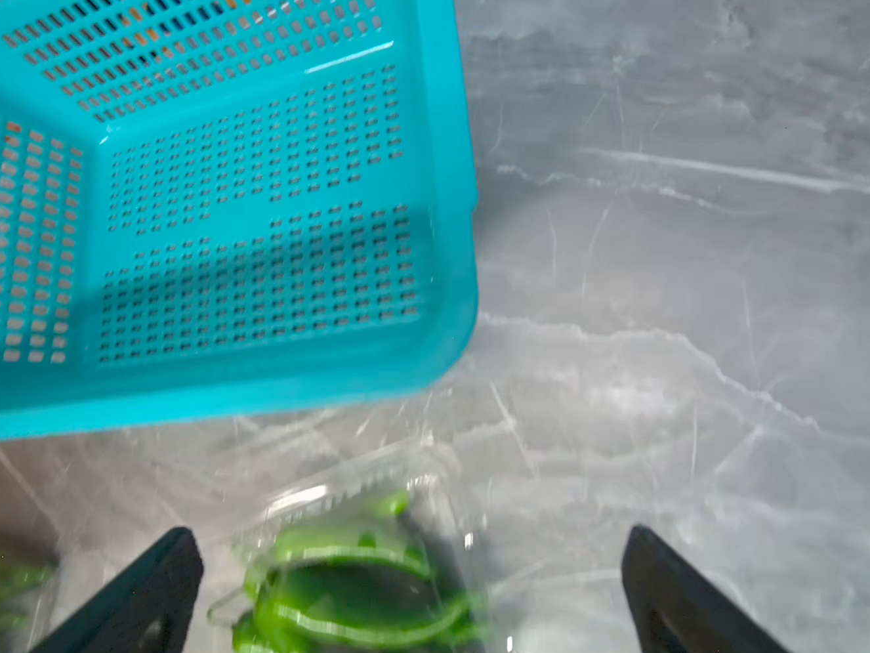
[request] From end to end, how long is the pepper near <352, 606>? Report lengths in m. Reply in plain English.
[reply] around 0.112 m
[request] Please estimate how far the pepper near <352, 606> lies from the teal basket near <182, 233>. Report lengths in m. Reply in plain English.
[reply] 0.266 m
